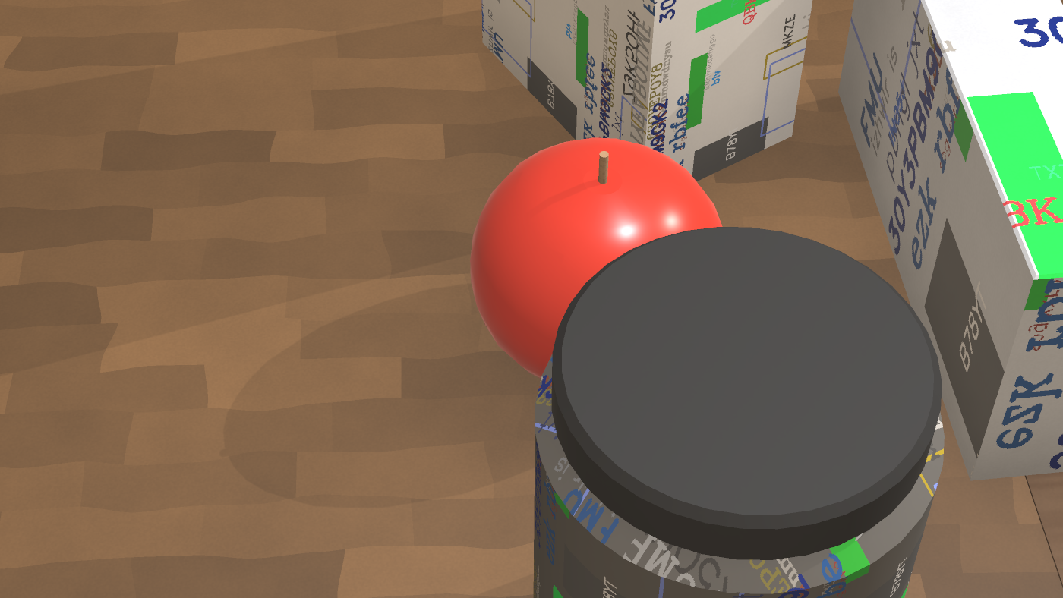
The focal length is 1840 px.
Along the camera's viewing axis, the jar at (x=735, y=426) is thirty-eight centimetres out.
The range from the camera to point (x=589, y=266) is forty-nine centimetres.
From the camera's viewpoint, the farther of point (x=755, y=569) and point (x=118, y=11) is point (x=118, y=11).
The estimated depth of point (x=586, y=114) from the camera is sixty centimetres.
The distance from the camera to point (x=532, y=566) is fifty centimetres.
